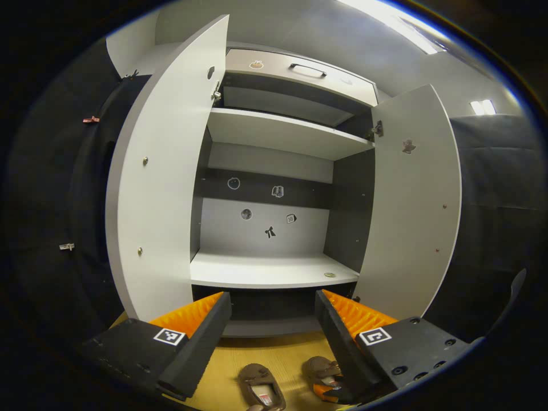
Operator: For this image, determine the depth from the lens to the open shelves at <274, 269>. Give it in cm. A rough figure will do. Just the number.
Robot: 48
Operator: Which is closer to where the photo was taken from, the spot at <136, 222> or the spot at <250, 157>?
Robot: spot at <136, 222>
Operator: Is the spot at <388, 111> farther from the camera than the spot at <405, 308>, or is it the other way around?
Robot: spot at <388, 111>
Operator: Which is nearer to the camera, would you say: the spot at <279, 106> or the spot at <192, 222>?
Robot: spot at <192, 222>
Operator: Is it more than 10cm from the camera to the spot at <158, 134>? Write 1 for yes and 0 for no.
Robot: 1
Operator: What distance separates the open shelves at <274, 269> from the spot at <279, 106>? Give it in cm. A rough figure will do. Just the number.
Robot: 63
